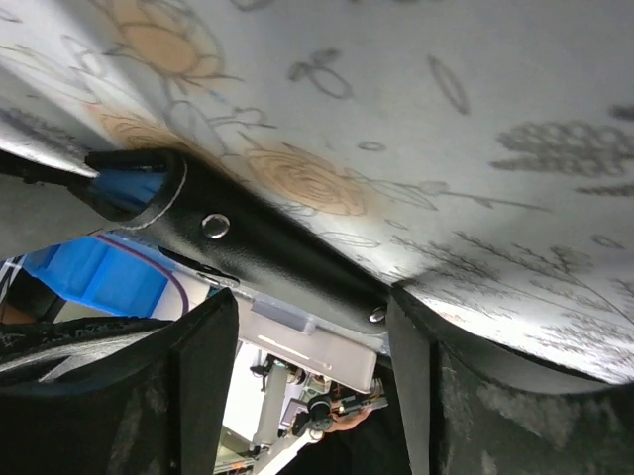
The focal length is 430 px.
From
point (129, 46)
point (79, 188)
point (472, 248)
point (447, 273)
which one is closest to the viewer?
point (129, 46)

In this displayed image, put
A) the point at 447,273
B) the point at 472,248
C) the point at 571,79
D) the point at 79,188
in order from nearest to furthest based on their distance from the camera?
1. the point at 571,79
2. the point at 472,248
3. the point at 447,273
4. the point at 79,188

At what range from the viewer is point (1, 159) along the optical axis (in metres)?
0.138

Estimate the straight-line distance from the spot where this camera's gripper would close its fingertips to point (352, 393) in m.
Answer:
0.758

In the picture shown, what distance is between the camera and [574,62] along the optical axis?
0.115ft

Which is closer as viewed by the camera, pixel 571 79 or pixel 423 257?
pixel 571 79

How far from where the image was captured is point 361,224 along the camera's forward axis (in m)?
0.098

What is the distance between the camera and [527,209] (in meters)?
0.061

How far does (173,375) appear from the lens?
0.084 metres

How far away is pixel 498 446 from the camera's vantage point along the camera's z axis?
0.060 metres

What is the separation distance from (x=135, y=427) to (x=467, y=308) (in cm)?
10.3

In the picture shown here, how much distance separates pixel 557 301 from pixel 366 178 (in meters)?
0.054

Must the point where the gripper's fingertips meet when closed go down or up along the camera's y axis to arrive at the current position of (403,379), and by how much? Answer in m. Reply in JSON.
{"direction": "down", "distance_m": 0.022}

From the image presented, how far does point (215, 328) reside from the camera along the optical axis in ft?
0.383

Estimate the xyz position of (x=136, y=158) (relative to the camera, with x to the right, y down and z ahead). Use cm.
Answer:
(-4.6, -2.0, 10.9)

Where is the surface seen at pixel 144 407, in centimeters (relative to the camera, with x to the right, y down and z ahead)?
(-2.9, 2.8, 7.0)

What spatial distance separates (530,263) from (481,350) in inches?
0.86

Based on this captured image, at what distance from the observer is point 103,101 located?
0.089 metres

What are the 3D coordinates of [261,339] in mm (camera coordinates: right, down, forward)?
(-84, 154, 642)

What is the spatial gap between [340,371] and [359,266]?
52.2cm

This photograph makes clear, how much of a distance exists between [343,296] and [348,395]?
2.533 feet

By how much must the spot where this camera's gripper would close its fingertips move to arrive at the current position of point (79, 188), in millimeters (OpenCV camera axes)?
(-82, -37, 1)

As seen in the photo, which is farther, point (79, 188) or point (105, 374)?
point (79, 188)

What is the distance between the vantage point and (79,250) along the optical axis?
751 millimetres

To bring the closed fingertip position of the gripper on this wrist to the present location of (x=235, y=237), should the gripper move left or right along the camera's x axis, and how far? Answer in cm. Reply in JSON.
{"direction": "left", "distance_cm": 1.9}

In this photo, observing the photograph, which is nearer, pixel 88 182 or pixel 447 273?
pixel 447 273

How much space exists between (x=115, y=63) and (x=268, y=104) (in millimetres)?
29
